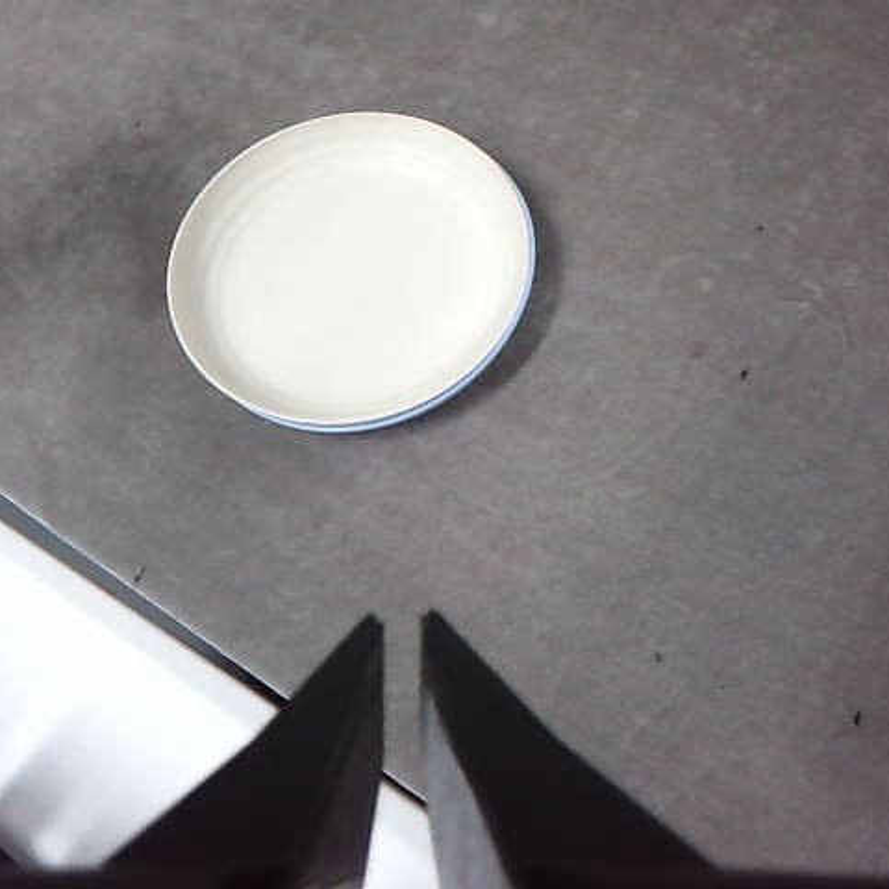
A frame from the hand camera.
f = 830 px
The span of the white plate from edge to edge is 20cm.
